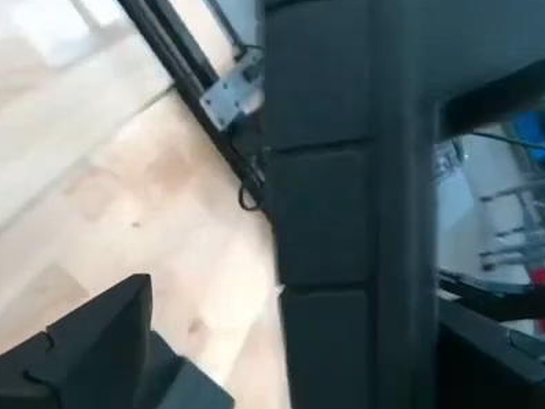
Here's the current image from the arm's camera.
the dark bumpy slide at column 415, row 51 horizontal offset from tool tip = 0.7 in to the right.
